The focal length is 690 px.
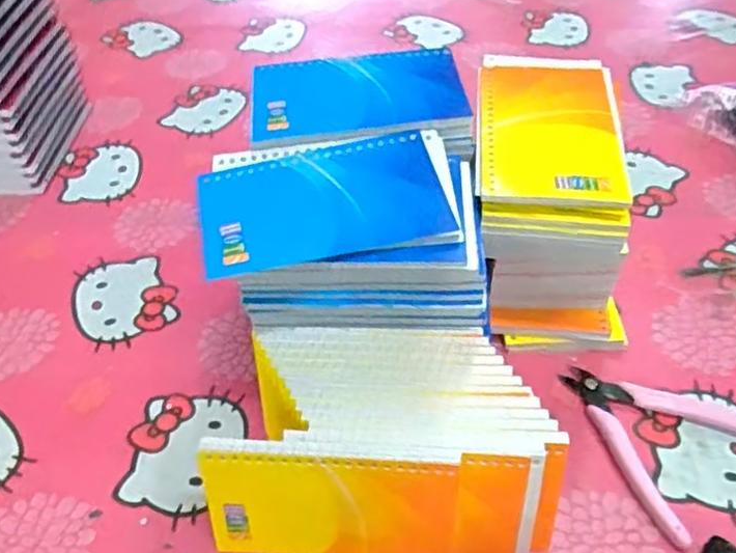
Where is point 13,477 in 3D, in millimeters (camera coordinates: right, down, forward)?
(-217, 123, 421)

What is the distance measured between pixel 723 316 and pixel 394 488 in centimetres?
28.7

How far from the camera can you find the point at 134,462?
42.6cm

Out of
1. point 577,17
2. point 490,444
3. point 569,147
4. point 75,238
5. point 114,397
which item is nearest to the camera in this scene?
point 490,444

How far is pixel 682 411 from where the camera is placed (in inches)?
17.19

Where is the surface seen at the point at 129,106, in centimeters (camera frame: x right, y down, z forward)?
(-24.2, -17.2, 69.2)

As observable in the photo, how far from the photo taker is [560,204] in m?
0.381

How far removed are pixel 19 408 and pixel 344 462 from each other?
0.244m

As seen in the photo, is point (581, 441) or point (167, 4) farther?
point (167, 4)

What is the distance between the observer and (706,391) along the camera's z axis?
0.449 m

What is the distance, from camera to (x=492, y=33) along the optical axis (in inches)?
30.14

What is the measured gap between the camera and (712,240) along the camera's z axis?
53.9 cm

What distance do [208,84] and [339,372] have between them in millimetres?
452

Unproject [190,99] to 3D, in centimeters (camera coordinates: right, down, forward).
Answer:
(-18.0, -18.0, 69.5)

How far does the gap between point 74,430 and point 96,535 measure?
7.3 centimetres

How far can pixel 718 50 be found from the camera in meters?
0.737

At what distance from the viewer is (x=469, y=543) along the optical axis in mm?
374

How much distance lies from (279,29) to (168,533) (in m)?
0.581

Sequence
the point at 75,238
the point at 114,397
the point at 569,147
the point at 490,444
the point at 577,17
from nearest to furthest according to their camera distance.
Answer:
the point at 490,444, the point at 569,147, the point at 114,397, the point at 75,238, the point at 577,17

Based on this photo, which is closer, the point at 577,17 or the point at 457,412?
the point at 457,412

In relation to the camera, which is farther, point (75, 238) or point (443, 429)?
point (75, 238)

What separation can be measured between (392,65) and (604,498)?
296 millimetres

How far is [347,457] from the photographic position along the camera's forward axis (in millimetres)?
343
